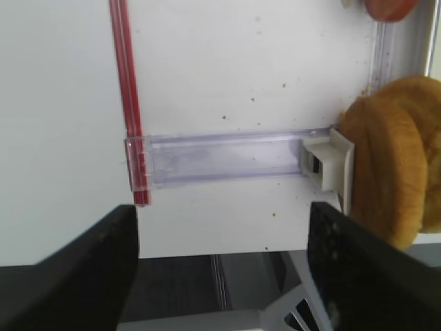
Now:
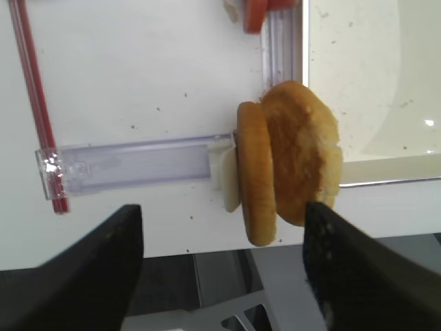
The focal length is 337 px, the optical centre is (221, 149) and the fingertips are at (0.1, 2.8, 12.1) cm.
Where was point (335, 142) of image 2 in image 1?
out of view
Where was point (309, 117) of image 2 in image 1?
out of view
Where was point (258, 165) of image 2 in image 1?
[413, 169]
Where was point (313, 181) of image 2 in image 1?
out of view
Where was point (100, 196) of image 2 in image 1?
[184, 190]
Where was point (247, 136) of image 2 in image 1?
[396, 137]
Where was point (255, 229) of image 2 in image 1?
[397, 238]
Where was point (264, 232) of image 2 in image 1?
[406, 242]
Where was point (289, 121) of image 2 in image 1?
[423, 120]
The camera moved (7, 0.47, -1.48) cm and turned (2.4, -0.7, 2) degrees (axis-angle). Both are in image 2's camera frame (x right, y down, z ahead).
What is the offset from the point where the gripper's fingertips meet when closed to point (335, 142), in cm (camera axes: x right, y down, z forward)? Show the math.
Match in image 1: out of view, so can't triangulate
Estimated depth ≈ 17.0 cm
Right of the camera = (x − centre x) × depth / focal length = (335 − 221) × 17.0 / 337 = 5.8 cm
Down from the camera = (y − centre y) × depth / focal length = (142 − 149) × 17.0 / 337 = -0.4 cm
Offset = (right, down, depth) − fingertips = (5.8, -0.4, 17.0) − (0.1, 2.8, 12.1) = (5.7, -3.2, 4.9) cm
Is that point where the fingertips would close? no
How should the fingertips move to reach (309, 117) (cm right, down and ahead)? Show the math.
Match in image 1: out of view, so can't triangulate
Estimated depth ≈ 17.7 cm
Right of the camera = (x − centre x) × depth / focal length = (309 − 221) × 17.7 / 337 = 4.6 cm
Down from the camera = (y − centre y) × depth / focal length = (117 − 149) × 17.7 / 337 = -1.7 cm
Offset = (right, down, depth) − fingertips = (4.6, -1.7, 17.7) − (0.1, 2.8, 12.1) = (4.5, -4.5, 5.6) cm
Is that point where the fingertips would close? no
